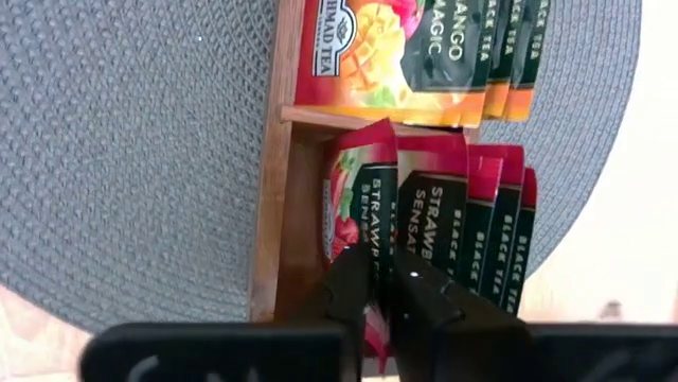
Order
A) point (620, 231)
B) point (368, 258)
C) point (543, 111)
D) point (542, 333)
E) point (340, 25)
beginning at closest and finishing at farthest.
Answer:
1. point (542, 333)
2. point (368, 258)
3. point (340, 25)
4. point (543, 111)
5. point (620, 231)

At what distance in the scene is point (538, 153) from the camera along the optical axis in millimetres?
201

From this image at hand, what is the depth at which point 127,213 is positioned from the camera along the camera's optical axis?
15.0 cm

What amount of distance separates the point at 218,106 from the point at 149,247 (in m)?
0.07

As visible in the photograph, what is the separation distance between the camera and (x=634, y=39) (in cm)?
20.9

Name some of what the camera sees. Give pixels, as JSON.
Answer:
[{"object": "red sachet", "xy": [361, 196]}]

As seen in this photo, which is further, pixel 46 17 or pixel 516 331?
pixel 46 17

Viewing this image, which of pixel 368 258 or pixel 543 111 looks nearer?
pixel 368 258

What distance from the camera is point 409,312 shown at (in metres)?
0.07

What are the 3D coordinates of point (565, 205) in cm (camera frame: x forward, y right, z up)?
(21.2, 14.1, -0.7)

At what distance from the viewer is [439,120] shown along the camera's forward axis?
4.91 inches

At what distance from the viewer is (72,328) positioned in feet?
0.49

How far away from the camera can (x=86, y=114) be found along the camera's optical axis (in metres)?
0.14

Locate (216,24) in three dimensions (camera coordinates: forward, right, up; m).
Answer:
(0.149, -0.054, 0.074)

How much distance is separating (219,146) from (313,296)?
0.355ft

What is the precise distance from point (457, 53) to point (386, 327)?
9.5cm

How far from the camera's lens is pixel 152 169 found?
0.15 m

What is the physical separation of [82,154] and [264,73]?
84 mm
